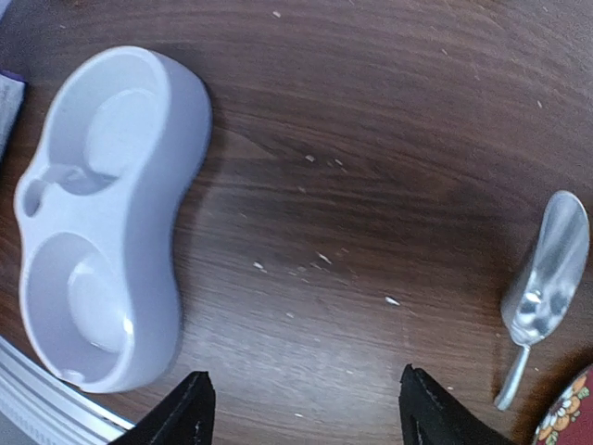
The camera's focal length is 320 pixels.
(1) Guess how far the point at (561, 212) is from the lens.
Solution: 15.9 cm
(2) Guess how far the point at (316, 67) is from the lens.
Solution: 24.5 cm
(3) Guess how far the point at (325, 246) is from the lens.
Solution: 23.1 cm
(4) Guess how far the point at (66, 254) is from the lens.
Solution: 22.2 cm
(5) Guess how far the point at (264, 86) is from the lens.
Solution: 24.7 cm
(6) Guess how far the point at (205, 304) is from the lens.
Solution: 23.4 cm
